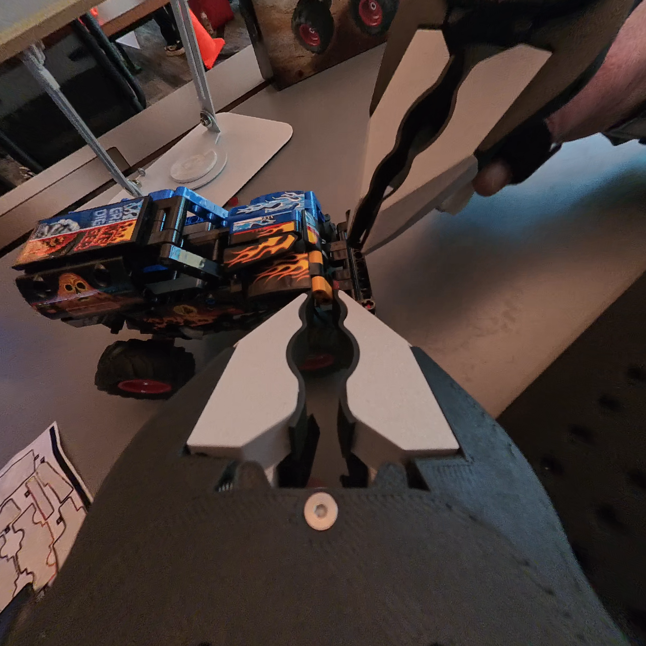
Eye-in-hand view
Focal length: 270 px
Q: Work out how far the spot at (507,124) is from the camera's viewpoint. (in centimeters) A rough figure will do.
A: The camera is 11 cm from the spot at (507,124).
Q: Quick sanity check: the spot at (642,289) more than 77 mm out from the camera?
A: yes
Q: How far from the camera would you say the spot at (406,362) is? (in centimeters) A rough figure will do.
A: Roughly 9 cm from the viewpoint.
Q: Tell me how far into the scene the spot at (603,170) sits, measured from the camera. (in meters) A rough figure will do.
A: Its depth is about 0.21 m.
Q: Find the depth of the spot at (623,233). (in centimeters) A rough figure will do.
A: Somewhere near 19 cm.
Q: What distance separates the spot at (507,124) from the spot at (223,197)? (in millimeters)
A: approx 275 mm
